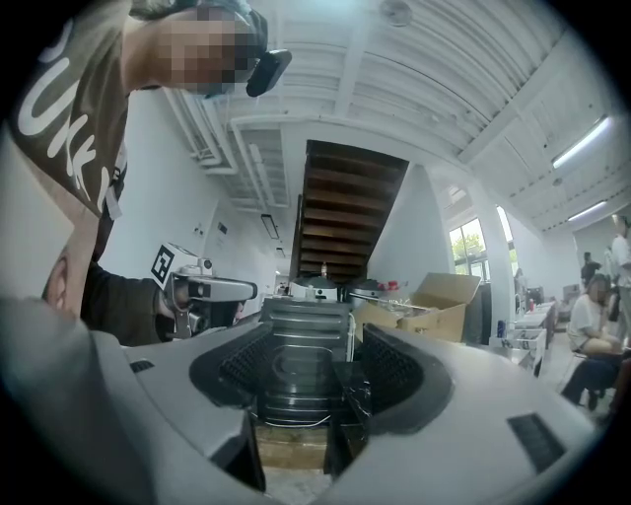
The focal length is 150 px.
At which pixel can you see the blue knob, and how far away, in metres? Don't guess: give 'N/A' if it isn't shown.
N/A
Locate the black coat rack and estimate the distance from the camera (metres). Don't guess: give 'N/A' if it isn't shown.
N/A
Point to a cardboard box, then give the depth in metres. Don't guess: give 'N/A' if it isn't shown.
(x=433, y=300), 1.05 m
